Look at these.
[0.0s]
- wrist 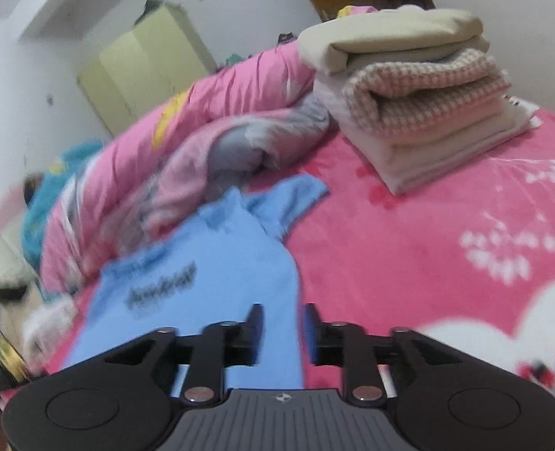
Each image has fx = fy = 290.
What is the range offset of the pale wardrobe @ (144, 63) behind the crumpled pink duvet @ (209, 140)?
About 50.4 inches.
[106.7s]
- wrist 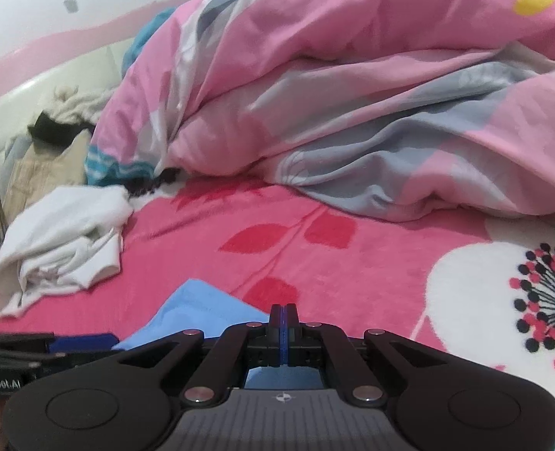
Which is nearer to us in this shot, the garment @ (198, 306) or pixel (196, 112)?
The garment @ (198, 306).
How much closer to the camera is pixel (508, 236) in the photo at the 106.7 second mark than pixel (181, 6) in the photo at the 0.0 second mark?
67.4 inches.
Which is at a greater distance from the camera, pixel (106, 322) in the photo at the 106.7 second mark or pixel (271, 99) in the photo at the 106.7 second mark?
Pixel (271, 99) in the photo at the 106.7 second mark.
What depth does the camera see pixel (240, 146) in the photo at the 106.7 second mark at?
About 12.0 inches.
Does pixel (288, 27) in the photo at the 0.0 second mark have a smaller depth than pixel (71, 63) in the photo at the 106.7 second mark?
No.
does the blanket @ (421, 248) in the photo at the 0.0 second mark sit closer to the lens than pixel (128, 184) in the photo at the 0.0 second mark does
Yes.
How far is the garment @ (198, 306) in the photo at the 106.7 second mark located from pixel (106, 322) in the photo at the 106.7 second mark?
About 3.6 inches.
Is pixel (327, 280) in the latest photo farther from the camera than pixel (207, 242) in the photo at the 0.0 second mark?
No.
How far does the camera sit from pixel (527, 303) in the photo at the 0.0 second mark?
About 5.4 inches.
